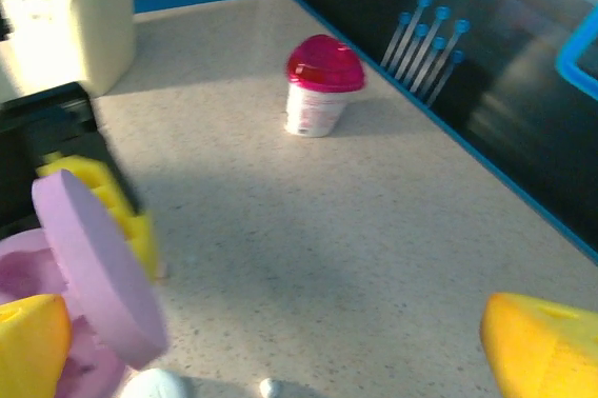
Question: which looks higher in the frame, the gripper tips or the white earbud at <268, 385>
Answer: the gripper tips

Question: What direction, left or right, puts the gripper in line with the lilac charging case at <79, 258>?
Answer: left

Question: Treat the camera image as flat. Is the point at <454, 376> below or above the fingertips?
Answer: below

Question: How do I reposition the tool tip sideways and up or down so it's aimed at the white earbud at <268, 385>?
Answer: left by 0 centimeters, down by 24 centimeters

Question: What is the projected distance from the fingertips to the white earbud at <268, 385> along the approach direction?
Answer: roughly 15 centimeters

